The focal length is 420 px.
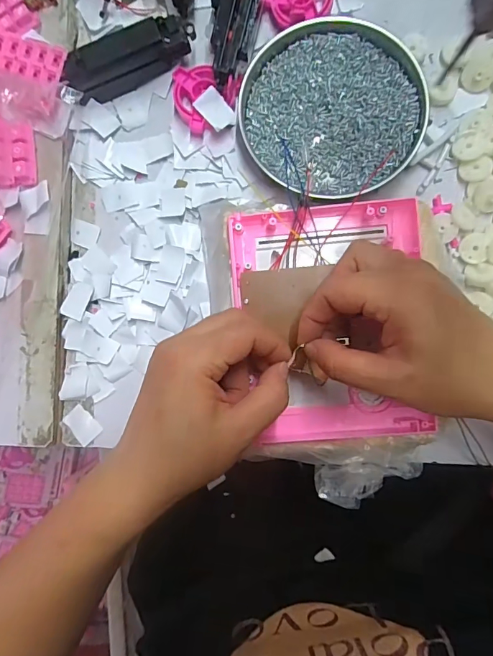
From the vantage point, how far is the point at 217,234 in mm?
309

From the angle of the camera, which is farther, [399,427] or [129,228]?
[129,228]

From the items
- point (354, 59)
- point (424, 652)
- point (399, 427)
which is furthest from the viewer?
point (354, 59)

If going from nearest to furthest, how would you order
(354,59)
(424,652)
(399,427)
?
(424,652), (399,427), (354,59)

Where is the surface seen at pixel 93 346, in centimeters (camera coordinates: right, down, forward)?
(-12.4, 1.5, 33.8)

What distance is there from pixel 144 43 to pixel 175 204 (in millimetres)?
117

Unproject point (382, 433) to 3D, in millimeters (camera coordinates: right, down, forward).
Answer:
(96, 74, 295)

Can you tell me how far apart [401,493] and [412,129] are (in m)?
0.31

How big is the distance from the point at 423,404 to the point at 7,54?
0.40 m

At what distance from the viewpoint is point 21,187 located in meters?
0.34

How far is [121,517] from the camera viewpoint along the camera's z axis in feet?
0.75

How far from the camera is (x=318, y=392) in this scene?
30.6 centimetres

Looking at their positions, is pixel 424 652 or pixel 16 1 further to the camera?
pixel 16 1

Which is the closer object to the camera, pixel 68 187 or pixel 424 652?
pixel 424 652

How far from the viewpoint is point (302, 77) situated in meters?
0.33

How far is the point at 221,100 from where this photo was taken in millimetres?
321

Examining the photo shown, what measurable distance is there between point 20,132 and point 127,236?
114mm

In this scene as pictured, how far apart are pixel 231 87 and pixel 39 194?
0.17 m

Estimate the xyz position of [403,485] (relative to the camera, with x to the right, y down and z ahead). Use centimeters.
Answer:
(14.4, 14.4, 38.2)

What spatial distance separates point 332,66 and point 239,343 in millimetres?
239

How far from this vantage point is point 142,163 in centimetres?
34.2

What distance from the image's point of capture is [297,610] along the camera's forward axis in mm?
260

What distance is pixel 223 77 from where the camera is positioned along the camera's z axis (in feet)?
1.04
